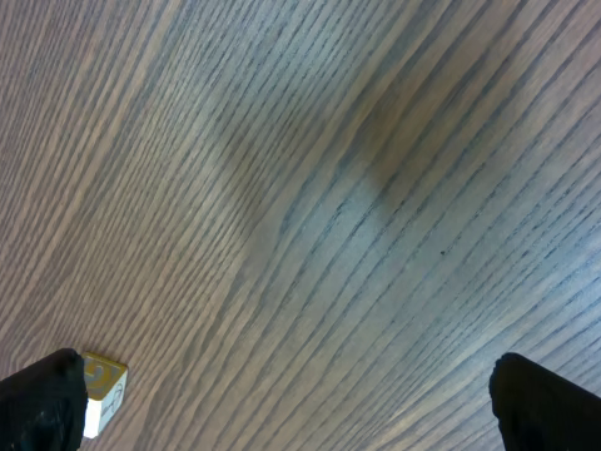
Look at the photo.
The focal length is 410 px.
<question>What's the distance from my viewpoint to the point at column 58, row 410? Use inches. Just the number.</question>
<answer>3.1</answer>
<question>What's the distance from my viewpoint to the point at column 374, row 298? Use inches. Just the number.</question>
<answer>8.2</answer>
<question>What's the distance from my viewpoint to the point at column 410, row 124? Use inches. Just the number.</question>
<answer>6.9</answer>
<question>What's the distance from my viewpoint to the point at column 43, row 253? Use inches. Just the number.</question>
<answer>9.0</answer>
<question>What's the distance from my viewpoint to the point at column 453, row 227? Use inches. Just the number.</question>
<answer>7.4</answer>
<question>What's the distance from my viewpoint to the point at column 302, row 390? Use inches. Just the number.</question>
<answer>9.3</answer>
